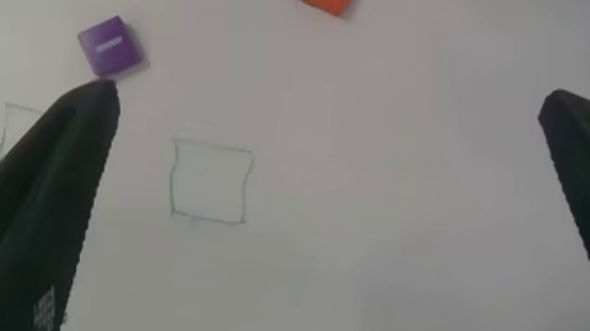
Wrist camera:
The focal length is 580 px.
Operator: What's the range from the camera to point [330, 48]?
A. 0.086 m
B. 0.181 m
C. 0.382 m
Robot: C
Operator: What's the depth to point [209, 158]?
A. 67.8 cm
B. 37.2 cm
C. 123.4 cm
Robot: B
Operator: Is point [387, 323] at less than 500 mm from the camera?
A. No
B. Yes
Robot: B
